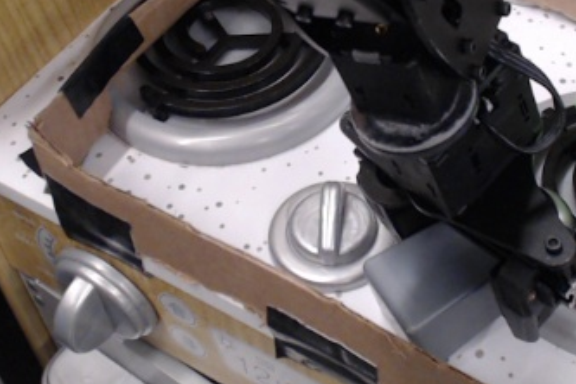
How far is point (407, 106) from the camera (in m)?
0.30
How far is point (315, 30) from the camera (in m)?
0.30
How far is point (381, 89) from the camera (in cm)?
29.8
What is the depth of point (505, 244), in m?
0.33
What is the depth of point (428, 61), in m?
0.29
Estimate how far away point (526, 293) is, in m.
0.34
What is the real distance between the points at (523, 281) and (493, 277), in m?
0.01
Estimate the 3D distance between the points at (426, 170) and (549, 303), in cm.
8.8
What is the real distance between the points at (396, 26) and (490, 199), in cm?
8.0
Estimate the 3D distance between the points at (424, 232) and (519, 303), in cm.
7.3
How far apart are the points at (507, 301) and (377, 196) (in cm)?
6.0
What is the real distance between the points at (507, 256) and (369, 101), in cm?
8.0
